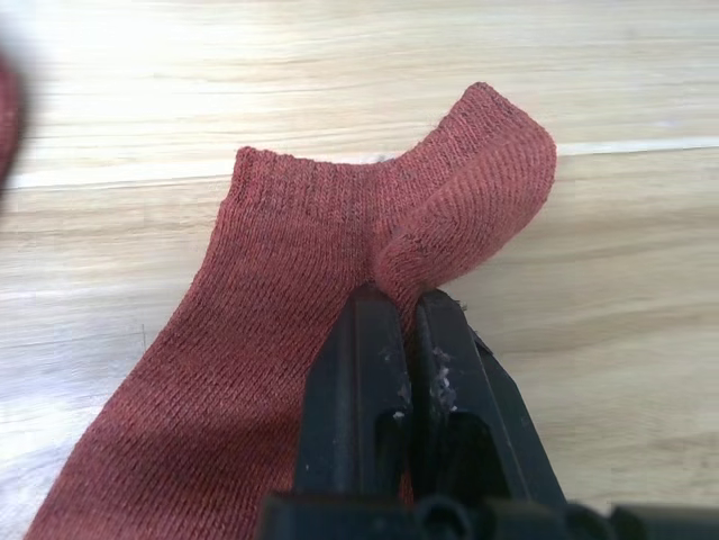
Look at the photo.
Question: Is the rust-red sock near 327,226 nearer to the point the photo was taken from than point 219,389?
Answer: No.

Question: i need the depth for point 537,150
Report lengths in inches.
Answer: 3.9 in.

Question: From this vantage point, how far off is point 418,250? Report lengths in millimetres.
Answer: 84 mm.

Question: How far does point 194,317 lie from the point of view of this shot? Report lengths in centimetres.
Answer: 8.9 cm.

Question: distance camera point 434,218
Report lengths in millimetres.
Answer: 87 mm.

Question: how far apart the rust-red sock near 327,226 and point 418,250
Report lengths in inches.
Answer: 1.2 in.

